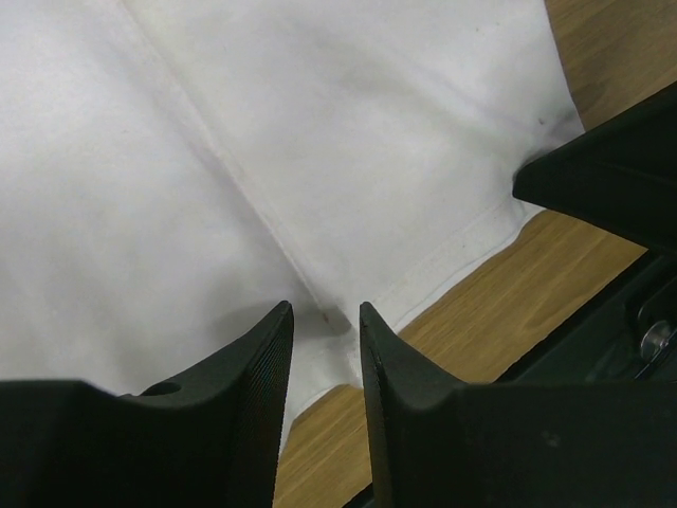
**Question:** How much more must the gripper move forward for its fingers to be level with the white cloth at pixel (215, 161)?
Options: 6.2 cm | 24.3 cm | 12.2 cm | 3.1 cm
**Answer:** 3.1 cm

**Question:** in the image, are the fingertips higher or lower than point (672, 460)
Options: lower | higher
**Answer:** higher

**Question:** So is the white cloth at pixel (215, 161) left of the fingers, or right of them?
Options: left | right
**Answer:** left

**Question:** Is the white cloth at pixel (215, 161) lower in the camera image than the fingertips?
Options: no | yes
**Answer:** no

